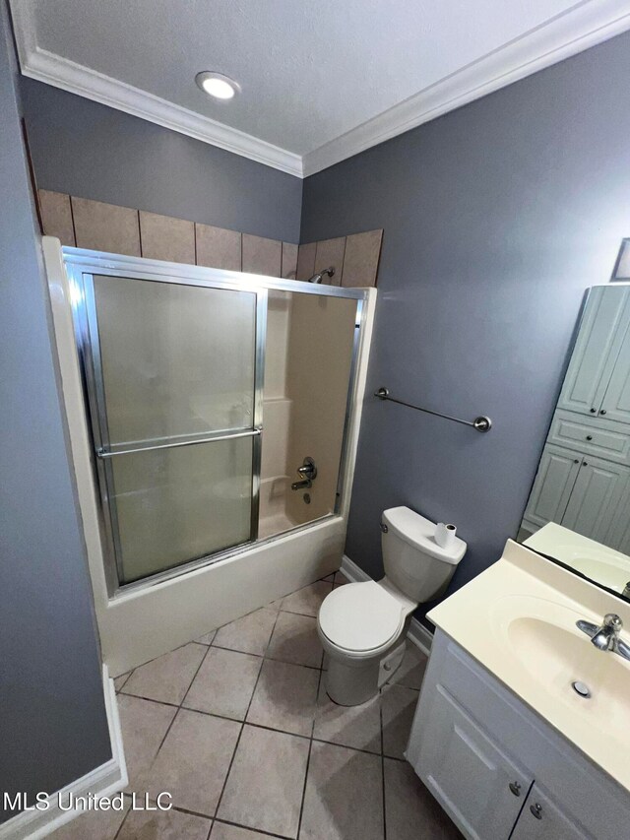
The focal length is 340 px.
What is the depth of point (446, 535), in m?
1.387
